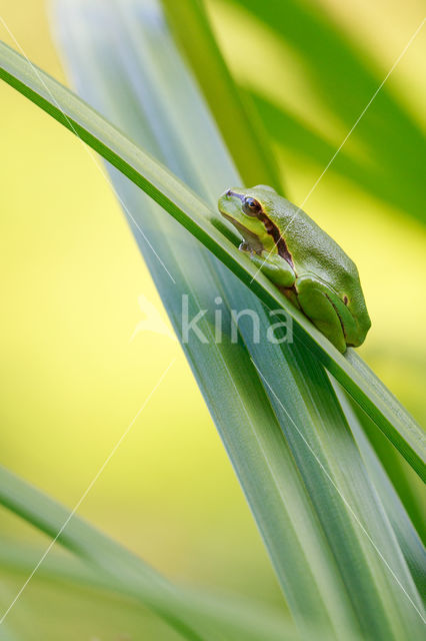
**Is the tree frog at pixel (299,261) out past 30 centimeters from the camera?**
no

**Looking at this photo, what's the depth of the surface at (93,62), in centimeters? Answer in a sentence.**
The distance from the camera to the surface at (93,62) is 13.4 centimeters.

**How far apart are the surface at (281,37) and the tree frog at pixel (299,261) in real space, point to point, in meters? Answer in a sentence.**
The Euclidean distance from the surface at (281,37) to the tree frog at pixel (299,261) measures 0.041 meters.

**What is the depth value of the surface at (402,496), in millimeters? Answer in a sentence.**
In camera coordinates, the surface at (402,496) has a depth of 120 millimeters.

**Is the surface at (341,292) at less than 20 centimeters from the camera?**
yes

